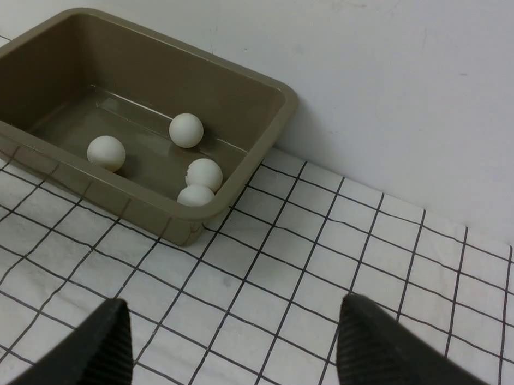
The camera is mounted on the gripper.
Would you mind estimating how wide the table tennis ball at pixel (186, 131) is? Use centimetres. 3.9 centimetres
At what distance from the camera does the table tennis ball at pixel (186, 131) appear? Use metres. 0.567 metres
